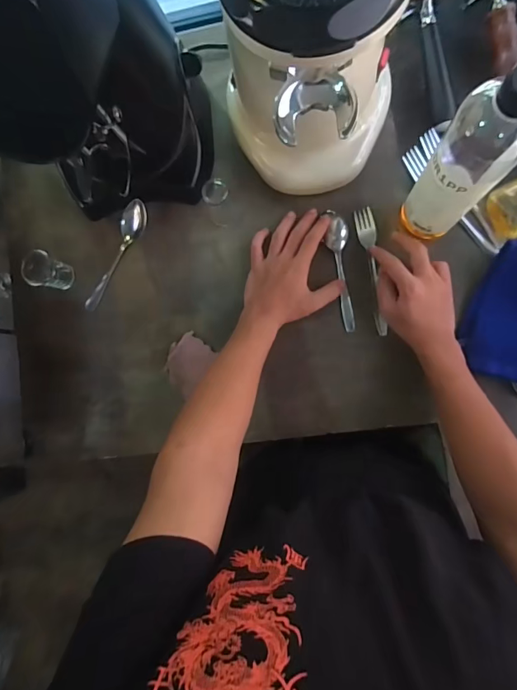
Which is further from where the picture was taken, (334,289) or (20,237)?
(20,237)

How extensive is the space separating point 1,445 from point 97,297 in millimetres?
233

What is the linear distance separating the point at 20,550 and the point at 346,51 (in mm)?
1825

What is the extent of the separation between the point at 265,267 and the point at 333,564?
0.37 meters

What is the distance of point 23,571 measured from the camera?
1506 millimetres

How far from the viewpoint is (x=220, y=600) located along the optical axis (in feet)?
0.84

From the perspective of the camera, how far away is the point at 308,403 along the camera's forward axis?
559 mm

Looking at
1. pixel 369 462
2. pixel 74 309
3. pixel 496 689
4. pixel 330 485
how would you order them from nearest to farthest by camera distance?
pixel 496 689
pixel 330 485
pixel 369 462
pixel 74 309

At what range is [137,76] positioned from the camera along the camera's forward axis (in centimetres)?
48.7

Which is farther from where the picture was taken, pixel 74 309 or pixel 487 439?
pixel 74 309

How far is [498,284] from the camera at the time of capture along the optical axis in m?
0.50

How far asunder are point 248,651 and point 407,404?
0.38 m

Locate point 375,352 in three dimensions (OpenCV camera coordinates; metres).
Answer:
(0.155, 0.009, 0.541)

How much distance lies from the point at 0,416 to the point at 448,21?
0.79 metres

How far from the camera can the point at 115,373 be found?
1.965 feet

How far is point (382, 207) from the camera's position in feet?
1.79

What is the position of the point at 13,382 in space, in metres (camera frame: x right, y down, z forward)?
(-0.321, 0.049, 0.535)

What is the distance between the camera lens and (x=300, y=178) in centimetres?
52.9

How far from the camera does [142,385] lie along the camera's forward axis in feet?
1.94

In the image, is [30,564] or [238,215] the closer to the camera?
[238,215]

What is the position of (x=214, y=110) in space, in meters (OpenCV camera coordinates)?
(-0.063, -0.331, 0.578)

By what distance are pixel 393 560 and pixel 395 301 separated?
30.8 centimetres

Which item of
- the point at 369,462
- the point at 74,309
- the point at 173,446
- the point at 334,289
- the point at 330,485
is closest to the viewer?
the point at 173,446
